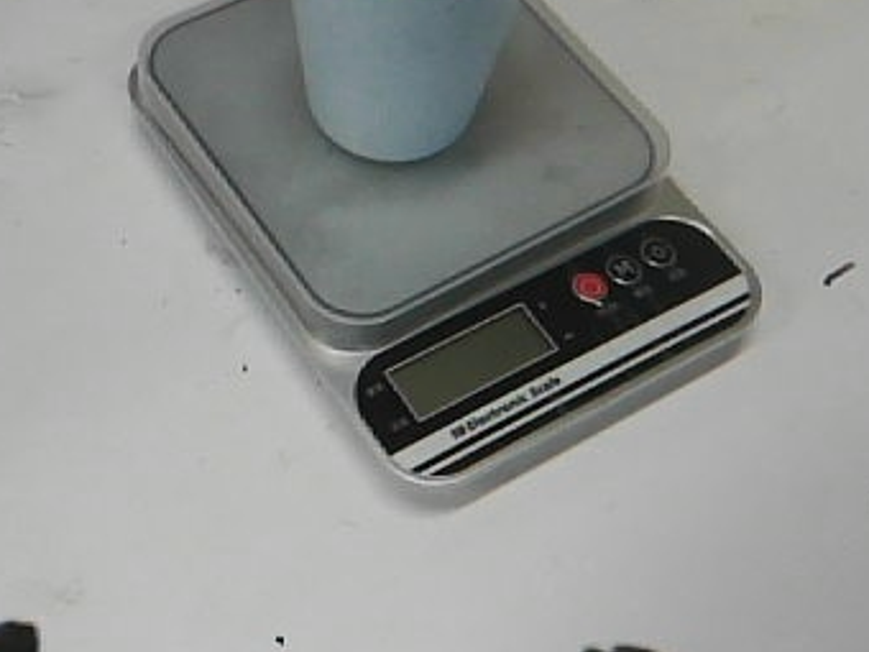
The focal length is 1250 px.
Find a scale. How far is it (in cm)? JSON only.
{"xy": [489, 300], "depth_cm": 41.0}
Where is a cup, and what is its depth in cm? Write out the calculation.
Pixel: (379, 14)
Opposite edges: (295, 20), (512, 20)
Size in pixels = 512 − 295 = 217 px
Physical size ≈ 6.4 cm
Distance from the camera = focal length × physical size / size in pixels = 1250 × 6.4 / 217 = 36.9 cm
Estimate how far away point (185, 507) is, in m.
0.393
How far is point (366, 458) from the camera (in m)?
0.404
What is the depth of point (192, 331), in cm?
42.6
